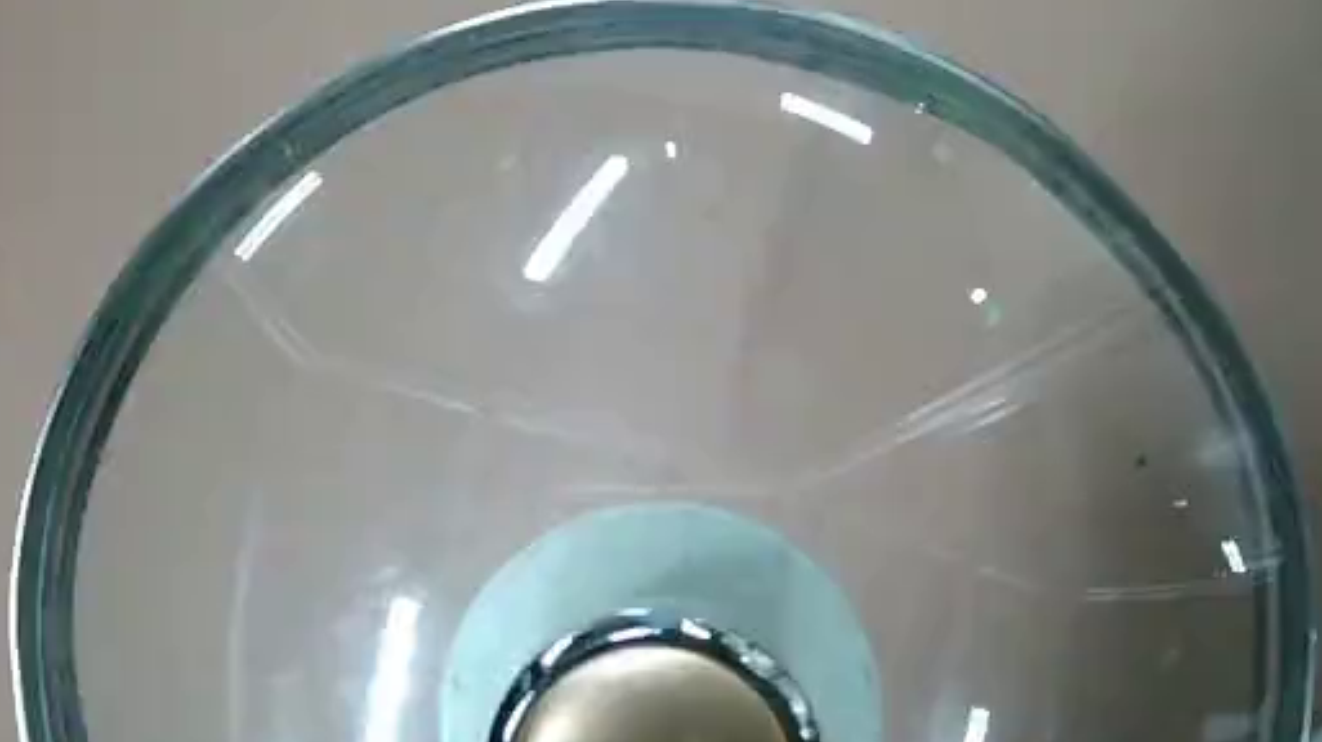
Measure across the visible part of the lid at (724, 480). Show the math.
Actual size ≈ 21.2 cm
Edge pixels: (36, 458), (1295, 499)
Size in the image = √((1295 − 36)² + (499 − 458)²) = 1260 px
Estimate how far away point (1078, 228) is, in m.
0.175
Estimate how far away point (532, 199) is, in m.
0.190
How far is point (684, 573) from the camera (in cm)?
14.1
